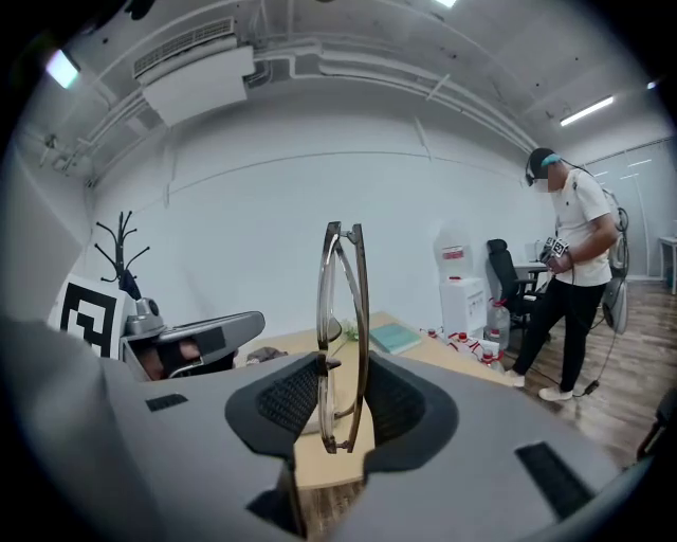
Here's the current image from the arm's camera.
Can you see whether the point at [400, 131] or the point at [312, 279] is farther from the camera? the point at [400, 131]
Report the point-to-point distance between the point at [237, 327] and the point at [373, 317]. ~3.9 feet
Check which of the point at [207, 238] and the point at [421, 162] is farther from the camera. the point at [421, 162]
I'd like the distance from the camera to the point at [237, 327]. ~0.5 feet
